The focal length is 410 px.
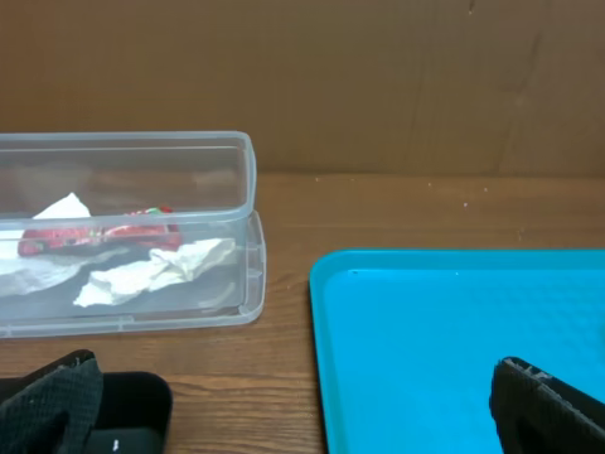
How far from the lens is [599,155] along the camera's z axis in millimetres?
621

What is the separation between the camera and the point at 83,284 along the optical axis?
327mm

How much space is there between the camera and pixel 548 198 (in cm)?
56.4

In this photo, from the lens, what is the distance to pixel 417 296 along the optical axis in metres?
0.371

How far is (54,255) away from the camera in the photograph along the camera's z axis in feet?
1.026

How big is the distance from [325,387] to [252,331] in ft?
0.283

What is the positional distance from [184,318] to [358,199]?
0.289 meters

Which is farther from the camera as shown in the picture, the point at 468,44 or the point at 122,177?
the point at 468,44

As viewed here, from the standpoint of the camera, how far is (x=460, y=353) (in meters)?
0.315

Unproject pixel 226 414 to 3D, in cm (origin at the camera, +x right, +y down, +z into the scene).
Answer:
(-5.0, 12.2, 26.6)

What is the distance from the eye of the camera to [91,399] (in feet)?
0.297

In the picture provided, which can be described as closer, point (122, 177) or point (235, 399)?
point (235, 399)

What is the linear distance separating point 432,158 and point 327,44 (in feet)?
0.748

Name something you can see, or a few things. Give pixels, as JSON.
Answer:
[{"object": "clear tub", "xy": [250, 189]}]

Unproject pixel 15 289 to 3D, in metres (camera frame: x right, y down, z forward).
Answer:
(-0.225, 0.049, 0.317)

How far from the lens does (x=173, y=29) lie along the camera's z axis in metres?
0.514

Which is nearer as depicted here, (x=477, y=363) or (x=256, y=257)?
(x=477, y=363)

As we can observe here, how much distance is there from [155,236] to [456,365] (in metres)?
0.248
